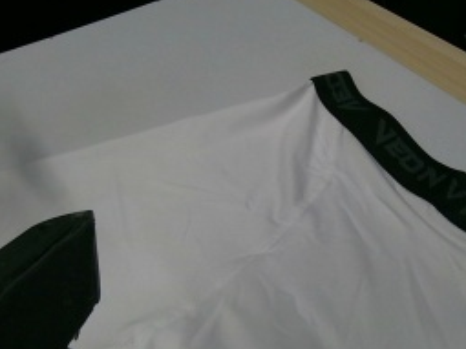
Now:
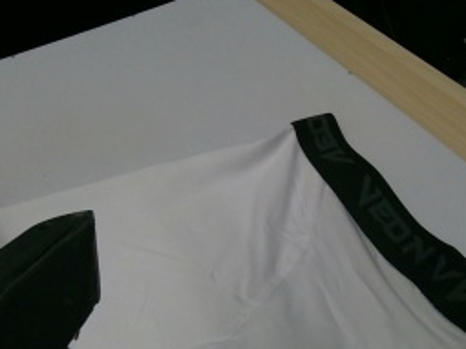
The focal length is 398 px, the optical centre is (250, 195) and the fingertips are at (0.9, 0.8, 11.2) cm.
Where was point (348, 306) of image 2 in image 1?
[370, 223]
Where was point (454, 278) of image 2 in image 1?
out of view
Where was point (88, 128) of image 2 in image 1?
[124, 92]
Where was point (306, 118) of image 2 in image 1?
[324, 74]
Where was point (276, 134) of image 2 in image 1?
[297, 88]
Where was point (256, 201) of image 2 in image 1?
[282, 144]
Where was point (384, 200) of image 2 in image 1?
[399, 139]
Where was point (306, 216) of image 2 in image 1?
[327, 154]
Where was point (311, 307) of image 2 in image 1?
[338, 225]
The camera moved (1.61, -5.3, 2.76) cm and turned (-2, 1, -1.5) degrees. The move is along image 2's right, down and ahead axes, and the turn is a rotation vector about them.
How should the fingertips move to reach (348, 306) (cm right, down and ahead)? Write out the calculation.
In image 1: (370, 223)
Lens distortion: small
Without the rotation = (370, 223) rotated by (2, -1, 1.5) degrees = (362, 212)
Parallax in y = 212 - 306 = -94 px
Pixels from centre = 212 - 195 = 17 px
Depth = (focal length × move down - pixels from centre × move ahead) / parallax = (398 × (-5.3) - 17 × 2.76) / (-94) = (-2109.4 - 46.92) / (-94) = -2156.32 / (-94) = 22.9 cm
Right of the camera = (x - centre x) × depth / focal length = (348 - 250) × 22.9 / 398 = 5.6 cm
Down from the camera = (y - centre y) × depth / focal length = (306 - 195) × 22.9 / 398 = 6.4 cm
From the fingertips = (right, down, depth) - fingertips = (5.6, 6.4, 22.9) - (0.9, 0.8, 11.2) = (4.7, 5.6, 11.7) cm
Between the fingers? no
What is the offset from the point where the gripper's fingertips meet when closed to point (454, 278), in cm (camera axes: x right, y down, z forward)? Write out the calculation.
In image 1: out of view, so can't triangulate
Depth by eye ≈ 23.0 cm
Right of the camera = (x - centre x) × depth / focal length = (454 - 250) × 23.0 / 398 = 11.8 cm
Down from the camera = (y - centre y) × depth / focal length = (278 - 195) × 23.0 / 398 = 4.8 cm
From the fingertips = (right, down, depth) - fingertips = (11.8, 4.8, 23.0) - (0.9, 0.8, 11.2) = (10.9, 4.0, 11.8) cm
Between the fingers? no
